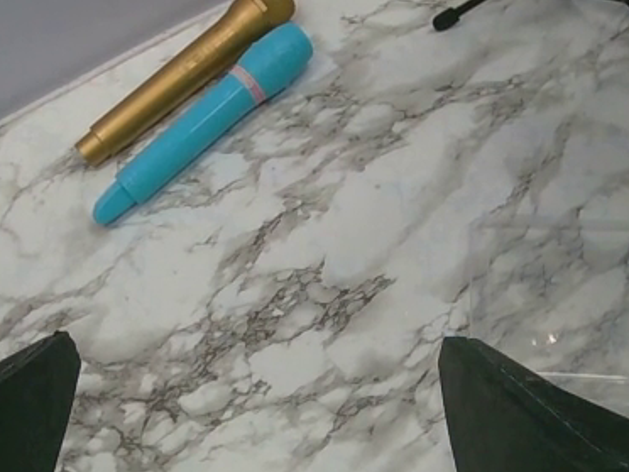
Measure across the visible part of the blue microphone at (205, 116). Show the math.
Physical span: about 23.3 cm
Endpoints: (92, 209), (306, 35)
Span in the image = sqrt((306 - 92)^2 + (209 - 35)^2) = 276 px
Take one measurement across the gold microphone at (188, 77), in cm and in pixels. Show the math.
Physical span: about 3.4 cm
Endpoints: (172, 58), (198, 89)
Span in the image = sqrt((198 - 172)^2 + (89 - 58)^2) = 40 px
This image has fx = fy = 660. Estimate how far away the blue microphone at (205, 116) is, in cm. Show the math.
Distance from the camera = focal length * physical span / span in the image = 660 * 23.3 / 276 = 55.7 cm
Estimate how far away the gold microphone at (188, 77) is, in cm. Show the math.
Distance from the camera = focal length * physical span / span in the image = 660 * 3.4 / 40 = 56.1 cm
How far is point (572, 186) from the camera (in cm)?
50.7
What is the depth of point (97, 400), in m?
0.505
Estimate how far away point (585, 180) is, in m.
0.507
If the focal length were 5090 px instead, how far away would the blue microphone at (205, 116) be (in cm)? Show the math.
Distance from the camera = focal length * physical span / span in the image = 5090 * 23.3 / 276 = 429.7 cm
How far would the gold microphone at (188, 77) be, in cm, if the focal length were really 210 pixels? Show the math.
Distance from the camera = focal length * physical span / span in the image = 210 * 3.4 / 40 = 17.9 cm
